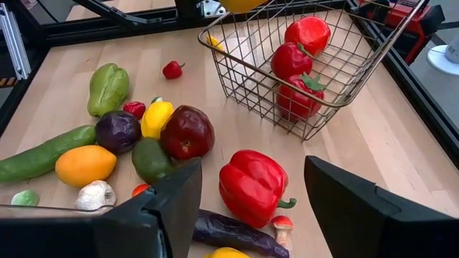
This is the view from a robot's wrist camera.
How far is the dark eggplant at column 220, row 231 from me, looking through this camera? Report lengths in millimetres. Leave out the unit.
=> 266
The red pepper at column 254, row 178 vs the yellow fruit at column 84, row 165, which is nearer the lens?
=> red pepper
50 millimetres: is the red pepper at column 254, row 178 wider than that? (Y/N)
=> Y
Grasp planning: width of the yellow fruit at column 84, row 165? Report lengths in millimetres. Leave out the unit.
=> 50
